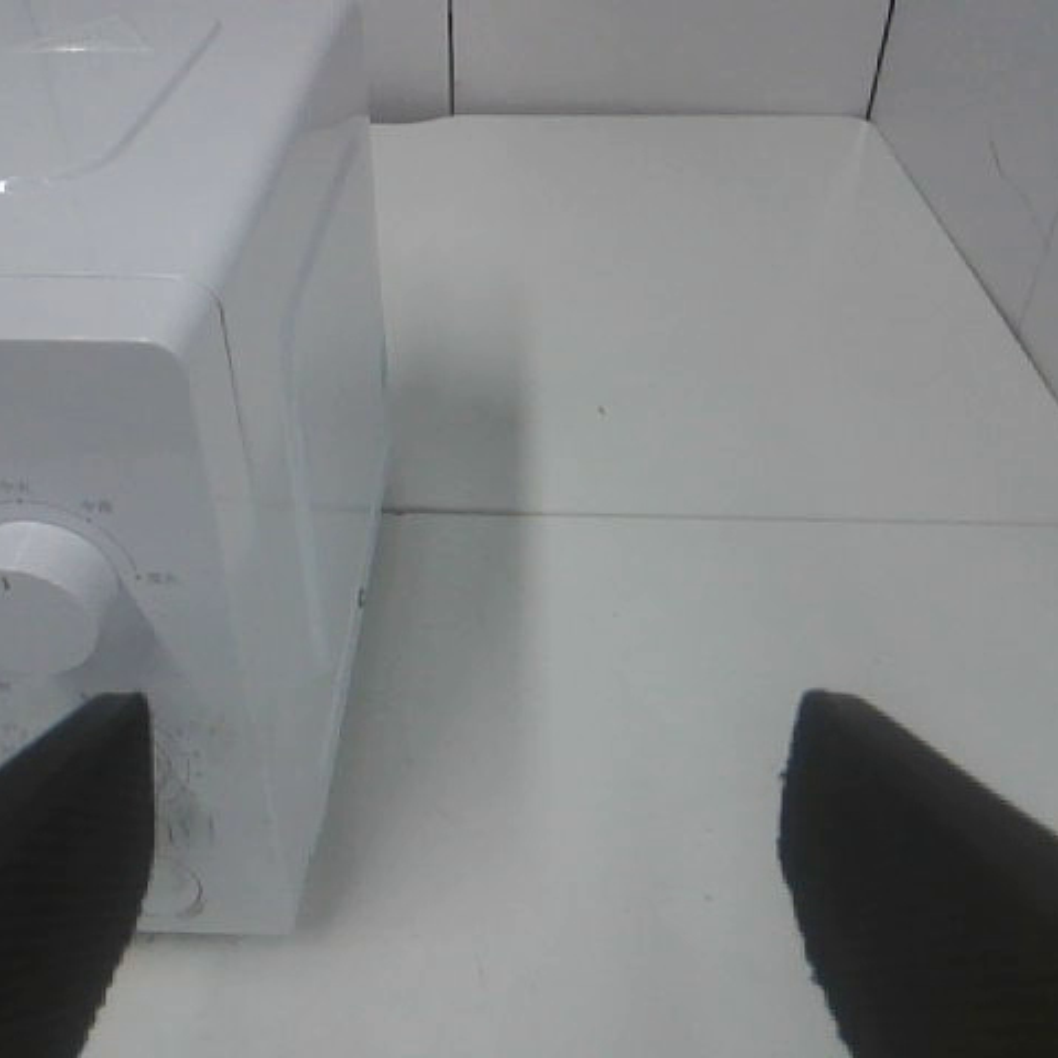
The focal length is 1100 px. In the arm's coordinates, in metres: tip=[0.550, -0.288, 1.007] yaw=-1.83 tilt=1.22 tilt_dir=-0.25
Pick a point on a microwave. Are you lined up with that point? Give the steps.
Microwave: pixel (78, 325)
Spot straight below the gripper: below the image
Error right in the image: about -0.086 m
Error up in the image: about 0.143 m
Image right, in the arm's axes = (cos(yaw), sin(yaw)) = (cos(-1.83), sin(-1.83)) = (-0.256, -0.967)
Image up, in the arm's axes = (-sin(yaw), cos(yaw)) = (0.967, -0.256)
Move = error right * image right + error up * image up = -0.086 * (-0.256, -0.967) + 0.143 * (0.967, -0.256) = (0.160, 0.047) m
Goal = tip + move = (0.550, -0.288) + (0.160, 0.047) = (0.710, -0.241) m
Distance to move = sqrt(0.160^2 + 0.047^2) = 0.167 m
Lined up (within 0.02 m)? 0.167 >= 0.02, so no
